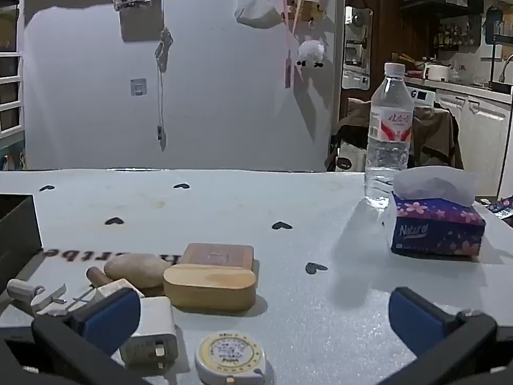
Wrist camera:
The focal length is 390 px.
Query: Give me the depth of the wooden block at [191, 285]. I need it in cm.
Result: The camera is 33.3 cm from the wooden block at [191, 285].
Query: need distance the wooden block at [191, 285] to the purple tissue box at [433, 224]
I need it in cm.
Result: The distance is about 28.5 cm.
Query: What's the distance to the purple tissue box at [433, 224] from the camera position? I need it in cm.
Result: It's 42.9 cm away.
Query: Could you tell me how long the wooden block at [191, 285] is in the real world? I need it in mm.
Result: It's about 82 mm long.
